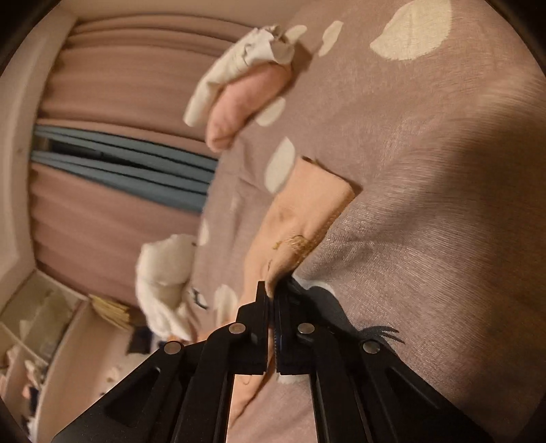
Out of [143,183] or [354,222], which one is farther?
[143,183]

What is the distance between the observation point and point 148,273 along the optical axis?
0.612 m

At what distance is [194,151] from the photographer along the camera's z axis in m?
1.212

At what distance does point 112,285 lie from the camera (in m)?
1.407

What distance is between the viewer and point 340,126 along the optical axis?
0.122 meters

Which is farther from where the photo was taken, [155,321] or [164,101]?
[164,101]

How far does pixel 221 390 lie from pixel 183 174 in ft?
4.839

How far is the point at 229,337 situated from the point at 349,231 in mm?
63

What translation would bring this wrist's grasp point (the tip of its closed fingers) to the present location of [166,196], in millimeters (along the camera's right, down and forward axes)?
(-705, -286, 1130)

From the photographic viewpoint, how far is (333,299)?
9.6 cm

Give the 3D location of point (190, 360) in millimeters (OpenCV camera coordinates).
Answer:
(-30, 47, 64)

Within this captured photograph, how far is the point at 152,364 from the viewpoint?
0.053 meters

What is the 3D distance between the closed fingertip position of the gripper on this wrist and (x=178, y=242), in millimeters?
695

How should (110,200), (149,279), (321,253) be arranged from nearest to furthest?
(321,253) < (149,279) < (110,200)

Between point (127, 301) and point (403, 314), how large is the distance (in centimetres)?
204.8

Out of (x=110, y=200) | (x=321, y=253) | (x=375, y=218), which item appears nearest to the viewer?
(x=375, y=218)

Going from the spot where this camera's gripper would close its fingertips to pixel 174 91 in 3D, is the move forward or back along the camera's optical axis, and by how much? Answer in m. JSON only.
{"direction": "forward", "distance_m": 0.862}

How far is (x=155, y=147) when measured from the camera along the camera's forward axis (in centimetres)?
120.4

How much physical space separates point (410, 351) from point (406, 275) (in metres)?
0.030

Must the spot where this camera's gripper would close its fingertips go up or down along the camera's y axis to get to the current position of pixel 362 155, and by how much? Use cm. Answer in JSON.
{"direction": "up", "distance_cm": 7.9}

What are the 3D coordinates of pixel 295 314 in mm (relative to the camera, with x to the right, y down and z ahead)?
(10, 36, 89)

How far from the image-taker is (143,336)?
4.623 ft

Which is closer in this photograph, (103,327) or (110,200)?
(110,200)

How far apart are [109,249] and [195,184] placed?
911mm

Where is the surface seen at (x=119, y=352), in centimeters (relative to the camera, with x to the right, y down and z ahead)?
(-139.7, 108.9, 132.3)

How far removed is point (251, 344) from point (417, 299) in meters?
0.065

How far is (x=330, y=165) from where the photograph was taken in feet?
0.410
